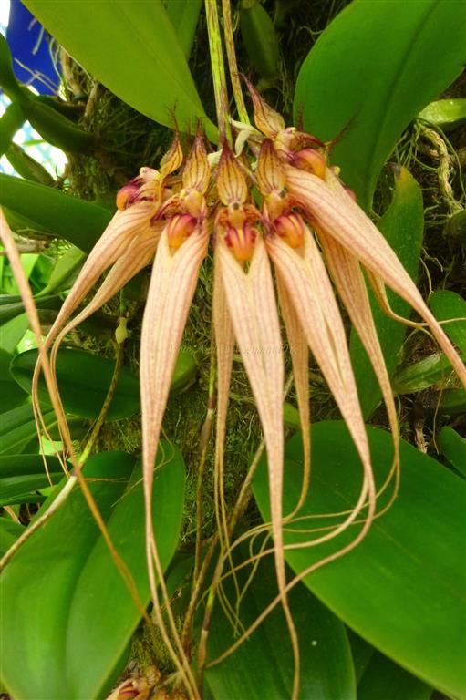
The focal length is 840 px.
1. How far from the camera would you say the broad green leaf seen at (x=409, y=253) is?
0.281 m
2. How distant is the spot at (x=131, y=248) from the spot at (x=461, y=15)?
0.118 m
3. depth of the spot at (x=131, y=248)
0.220 m
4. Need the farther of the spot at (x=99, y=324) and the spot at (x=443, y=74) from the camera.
the spot at (x=99, y=324)
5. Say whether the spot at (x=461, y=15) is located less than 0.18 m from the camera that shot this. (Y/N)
N
